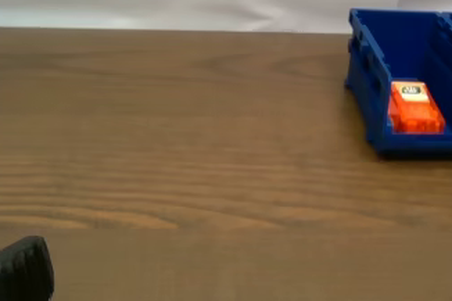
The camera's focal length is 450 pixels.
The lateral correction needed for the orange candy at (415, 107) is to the right.
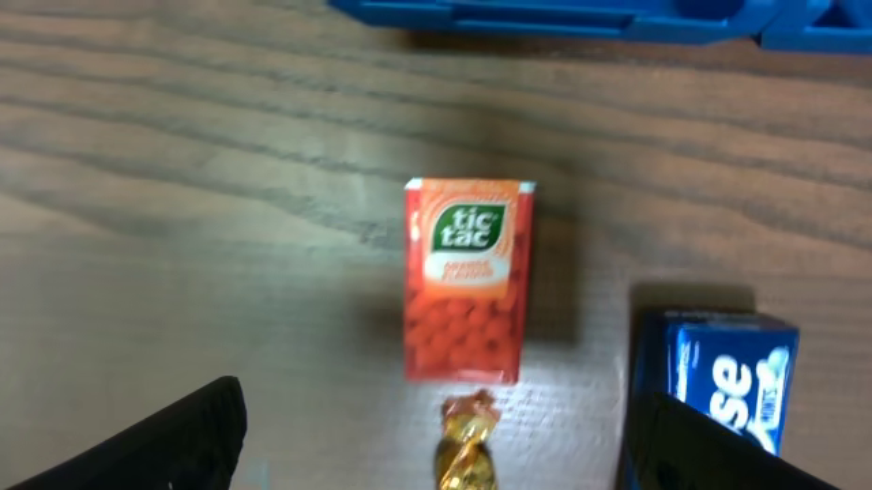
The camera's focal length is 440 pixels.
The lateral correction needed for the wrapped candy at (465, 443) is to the right.
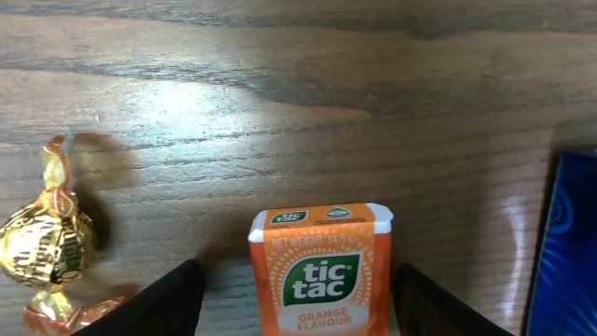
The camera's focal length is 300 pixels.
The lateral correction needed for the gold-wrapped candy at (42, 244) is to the left.
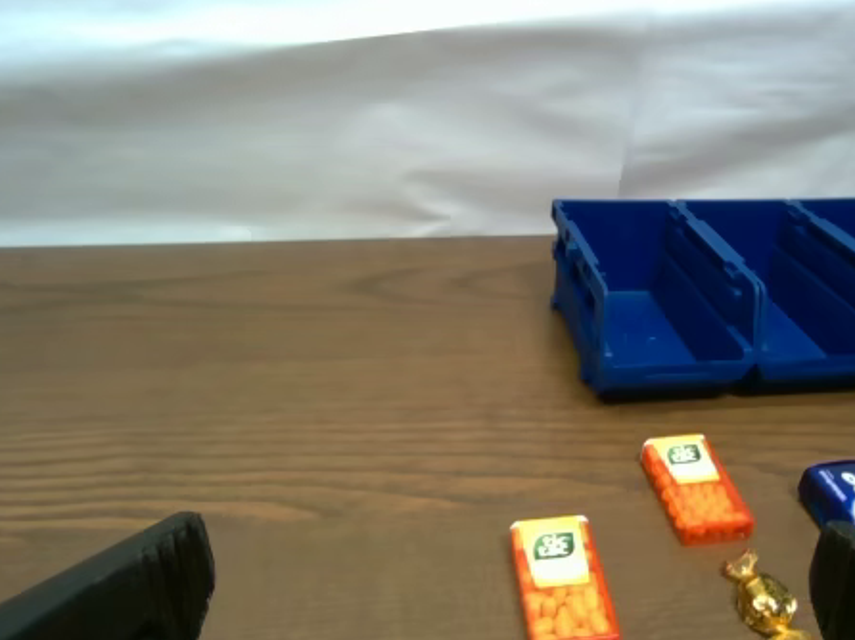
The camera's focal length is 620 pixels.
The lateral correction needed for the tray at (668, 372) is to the right.
